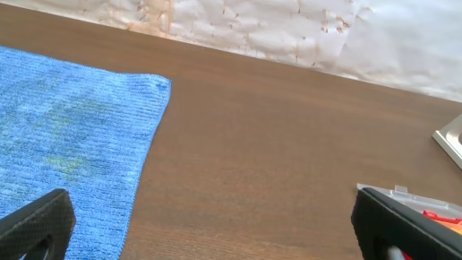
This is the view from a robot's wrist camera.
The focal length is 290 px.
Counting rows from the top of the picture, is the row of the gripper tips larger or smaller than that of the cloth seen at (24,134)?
larger
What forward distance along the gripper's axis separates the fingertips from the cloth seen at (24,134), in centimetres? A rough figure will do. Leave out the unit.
18
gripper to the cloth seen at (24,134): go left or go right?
left
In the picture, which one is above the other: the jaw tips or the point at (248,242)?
the jaw tips
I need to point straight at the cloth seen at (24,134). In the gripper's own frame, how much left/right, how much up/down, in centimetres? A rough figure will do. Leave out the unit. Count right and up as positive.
-21, -10
